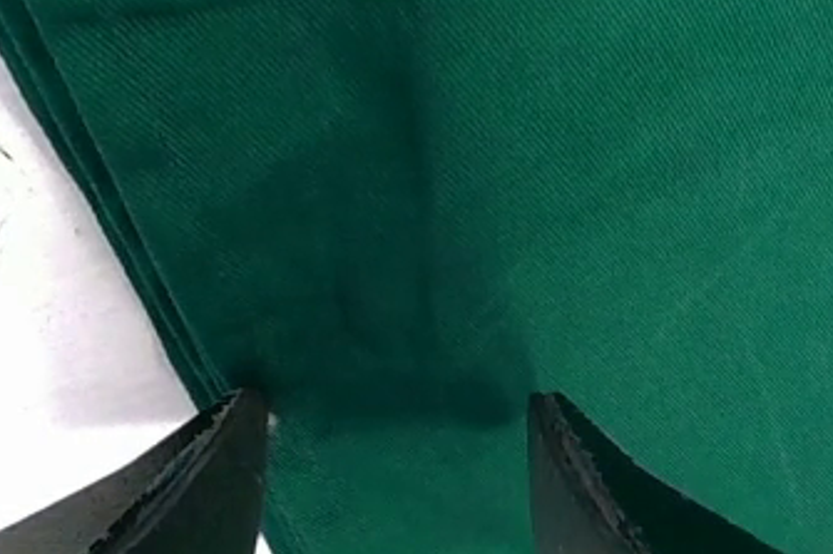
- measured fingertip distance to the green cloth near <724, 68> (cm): 7.0
